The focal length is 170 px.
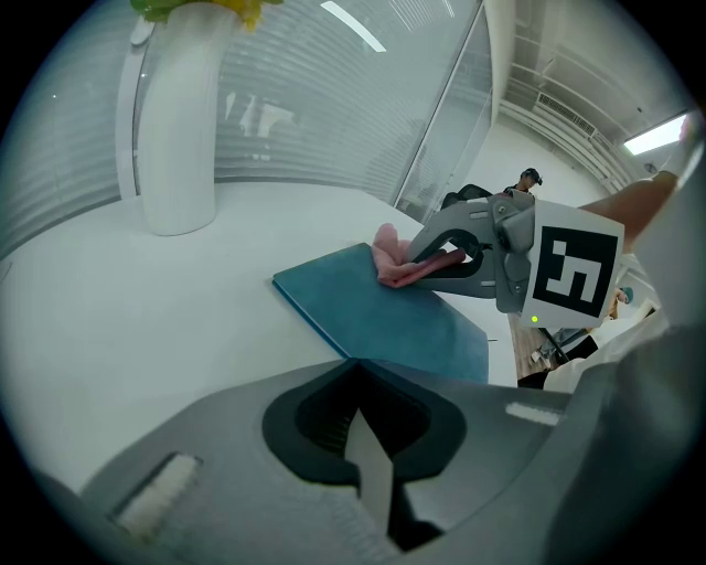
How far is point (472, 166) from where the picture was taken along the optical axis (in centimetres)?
206.0

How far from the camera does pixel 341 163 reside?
0.499 m

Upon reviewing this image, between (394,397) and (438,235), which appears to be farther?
(438,235)

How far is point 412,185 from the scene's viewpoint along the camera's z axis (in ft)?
3.068

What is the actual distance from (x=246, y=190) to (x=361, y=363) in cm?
37.1

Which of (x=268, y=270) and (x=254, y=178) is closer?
(x=268, y=270)

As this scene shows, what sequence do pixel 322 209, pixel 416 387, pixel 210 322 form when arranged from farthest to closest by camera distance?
1. pixel 322 209
2. pixel 210 322
3. pixel 416 387

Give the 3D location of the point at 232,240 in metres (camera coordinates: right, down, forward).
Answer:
(-0.137, -0.047, 0.166)

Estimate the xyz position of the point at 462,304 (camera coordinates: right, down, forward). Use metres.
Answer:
(0.182, 0.038, 0.240)

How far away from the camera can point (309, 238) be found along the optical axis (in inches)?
8.83

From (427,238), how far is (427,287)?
59 millimetres

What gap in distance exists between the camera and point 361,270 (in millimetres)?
195

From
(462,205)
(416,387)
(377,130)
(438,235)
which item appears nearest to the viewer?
(416,387)

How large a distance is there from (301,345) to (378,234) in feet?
0.595

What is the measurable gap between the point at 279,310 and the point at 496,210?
0.202 metres

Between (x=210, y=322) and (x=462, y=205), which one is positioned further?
(x=462, y=205)

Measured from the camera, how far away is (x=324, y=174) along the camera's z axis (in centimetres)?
48.5

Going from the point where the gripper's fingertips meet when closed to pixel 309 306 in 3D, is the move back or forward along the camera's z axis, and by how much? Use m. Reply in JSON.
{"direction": "forward", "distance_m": 0.024}

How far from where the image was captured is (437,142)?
833 mm

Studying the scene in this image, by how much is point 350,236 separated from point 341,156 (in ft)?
1.307

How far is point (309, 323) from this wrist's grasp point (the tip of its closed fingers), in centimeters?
4.9

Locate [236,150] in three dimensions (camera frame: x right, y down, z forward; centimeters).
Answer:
(-25.2, -28.7, 26.7)

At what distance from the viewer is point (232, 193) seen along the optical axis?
0.832 feet

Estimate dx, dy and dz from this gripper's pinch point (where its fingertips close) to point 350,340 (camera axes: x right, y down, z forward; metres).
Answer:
(-0.009, -0.007, 0.013)

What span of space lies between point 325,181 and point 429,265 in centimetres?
48.2

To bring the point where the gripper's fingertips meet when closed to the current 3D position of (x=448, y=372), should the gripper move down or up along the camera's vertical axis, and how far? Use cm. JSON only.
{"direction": "down", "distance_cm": 2.9}

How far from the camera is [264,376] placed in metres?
0.089
